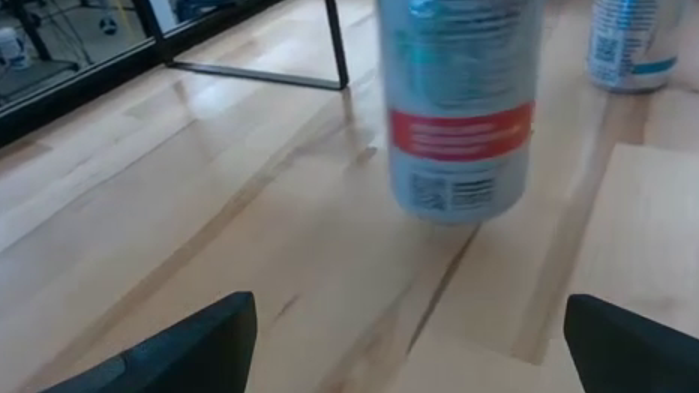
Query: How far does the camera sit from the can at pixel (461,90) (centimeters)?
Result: 17.8
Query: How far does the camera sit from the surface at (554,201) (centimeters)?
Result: 23.0
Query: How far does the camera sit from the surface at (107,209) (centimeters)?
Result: 28.7
